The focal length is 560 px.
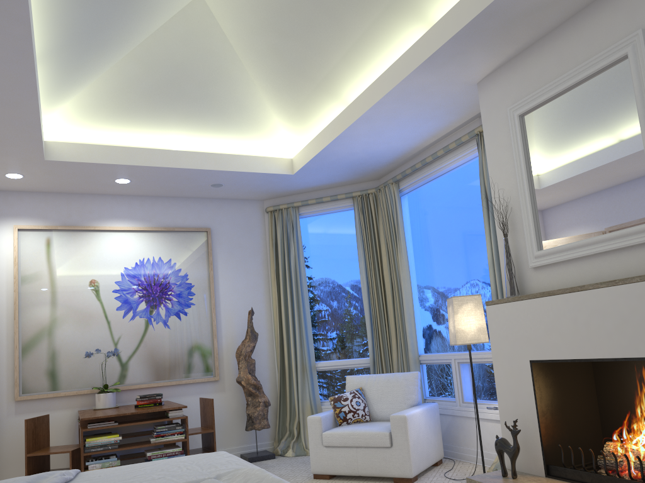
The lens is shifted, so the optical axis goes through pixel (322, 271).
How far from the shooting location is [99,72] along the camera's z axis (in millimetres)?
3973

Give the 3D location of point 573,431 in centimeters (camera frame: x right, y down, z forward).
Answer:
(137, 88, 305)

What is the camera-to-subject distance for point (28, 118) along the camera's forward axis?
11.3 ft

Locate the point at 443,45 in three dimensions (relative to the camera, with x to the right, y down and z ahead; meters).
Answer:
(0.65, -1.22, 3.01)

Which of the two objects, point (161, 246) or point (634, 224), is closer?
point (634, 224)

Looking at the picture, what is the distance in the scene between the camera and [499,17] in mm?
2791

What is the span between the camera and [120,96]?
4.20 metres

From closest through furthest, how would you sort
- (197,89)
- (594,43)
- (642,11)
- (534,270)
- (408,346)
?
(642,11) → (594,43) → (534,270) → (197,89) → (408,346)

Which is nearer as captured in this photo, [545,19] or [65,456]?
[545,19]

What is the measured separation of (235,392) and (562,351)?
3.29 m

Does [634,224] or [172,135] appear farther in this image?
[172,135]

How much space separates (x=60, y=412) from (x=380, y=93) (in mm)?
3618

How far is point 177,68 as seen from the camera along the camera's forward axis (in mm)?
4165

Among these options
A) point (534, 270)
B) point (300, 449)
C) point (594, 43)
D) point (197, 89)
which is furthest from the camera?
point (300, 449)

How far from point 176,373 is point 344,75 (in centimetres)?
299

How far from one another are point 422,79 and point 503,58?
0.47m

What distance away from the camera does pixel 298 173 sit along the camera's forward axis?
16.3 ft

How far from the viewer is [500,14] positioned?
2.76 meters

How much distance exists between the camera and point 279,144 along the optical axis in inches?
197

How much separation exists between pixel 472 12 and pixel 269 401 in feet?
12.7

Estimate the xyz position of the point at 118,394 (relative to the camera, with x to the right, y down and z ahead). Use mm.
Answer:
(-1777, 1071, 4865)

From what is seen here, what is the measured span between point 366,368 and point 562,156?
9.46 feet

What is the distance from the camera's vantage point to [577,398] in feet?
10.2
